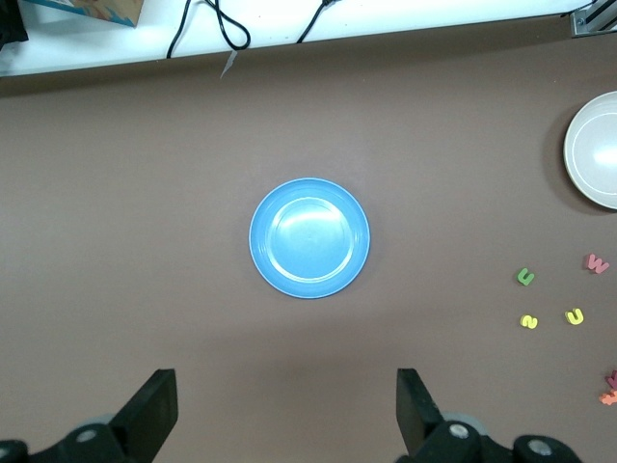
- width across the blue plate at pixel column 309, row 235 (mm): 197
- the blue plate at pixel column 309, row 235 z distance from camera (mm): 625
